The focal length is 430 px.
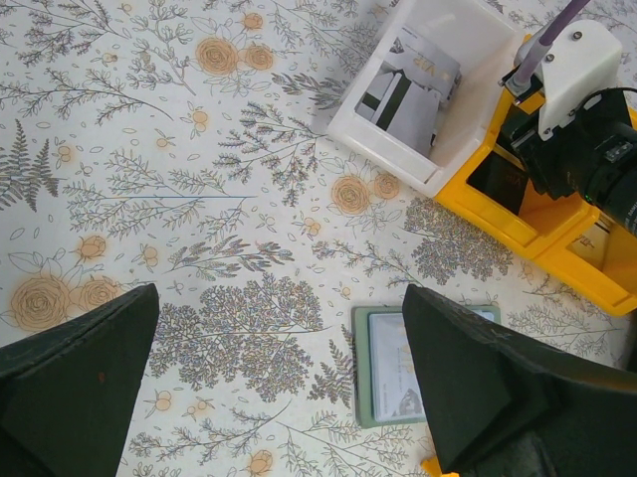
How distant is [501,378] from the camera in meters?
0.086

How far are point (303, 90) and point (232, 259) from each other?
0.183 meters

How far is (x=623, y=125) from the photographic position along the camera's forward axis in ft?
1.081

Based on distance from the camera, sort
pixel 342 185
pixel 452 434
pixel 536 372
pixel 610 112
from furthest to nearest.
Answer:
pixel 342 185 → pixel 610 112 → pixel 452 434 → pixel 536 372

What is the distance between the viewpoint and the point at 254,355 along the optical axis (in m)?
0.356

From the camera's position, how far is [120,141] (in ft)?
1.158

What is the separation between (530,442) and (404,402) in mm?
327

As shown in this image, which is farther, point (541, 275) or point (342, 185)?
point (541, 275)

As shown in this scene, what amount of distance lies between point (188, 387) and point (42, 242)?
161 mm

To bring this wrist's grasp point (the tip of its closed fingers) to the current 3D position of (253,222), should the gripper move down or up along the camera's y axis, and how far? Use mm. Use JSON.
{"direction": "up", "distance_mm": 35}

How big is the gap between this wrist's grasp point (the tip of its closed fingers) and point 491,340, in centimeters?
7.3

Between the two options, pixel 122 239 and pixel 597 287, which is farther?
pixel 597 287

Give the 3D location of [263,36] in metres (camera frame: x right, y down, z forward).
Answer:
(-0.055, -0.200, 0.419)

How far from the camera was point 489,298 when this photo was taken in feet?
1.463

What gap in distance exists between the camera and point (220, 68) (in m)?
0.397

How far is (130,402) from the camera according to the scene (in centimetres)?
11.7

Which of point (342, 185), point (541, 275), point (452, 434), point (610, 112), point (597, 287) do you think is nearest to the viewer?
point (452, 434)

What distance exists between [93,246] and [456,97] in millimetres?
384

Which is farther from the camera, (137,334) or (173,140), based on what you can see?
(173,140)

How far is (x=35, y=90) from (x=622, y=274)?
0.591 meters

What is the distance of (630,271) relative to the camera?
18.22 inches

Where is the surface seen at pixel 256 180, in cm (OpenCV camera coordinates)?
(-5.7, -5.3, 38.7)

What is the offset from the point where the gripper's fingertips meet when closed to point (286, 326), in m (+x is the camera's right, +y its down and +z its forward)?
(-0.016, 0.056, 0.221)

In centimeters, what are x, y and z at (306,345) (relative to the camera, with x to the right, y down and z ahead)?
(-1.2, 9.3, 37.2)

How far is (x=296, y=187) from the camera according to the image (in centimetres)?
39.9

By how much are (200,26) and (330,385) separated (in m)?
0.352

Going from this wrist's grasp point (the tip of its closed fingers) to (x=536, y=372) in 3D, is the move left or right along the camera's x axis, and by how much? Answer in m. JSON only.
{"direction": "right", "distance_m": 0.050}
